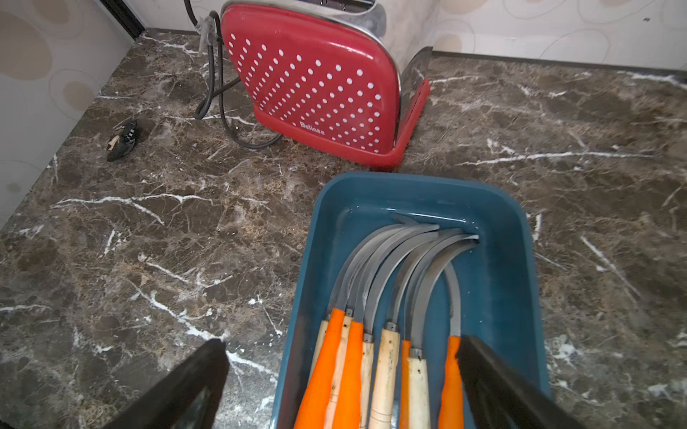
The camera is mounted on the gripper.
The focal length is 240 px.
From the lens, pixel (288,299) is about 340 millimetres away.
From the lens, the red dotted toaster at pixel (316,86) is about 293 millimetres away.
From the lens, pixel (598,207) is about 340 millimetres away.
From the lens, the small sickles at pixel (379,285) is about 318 millimetres away.
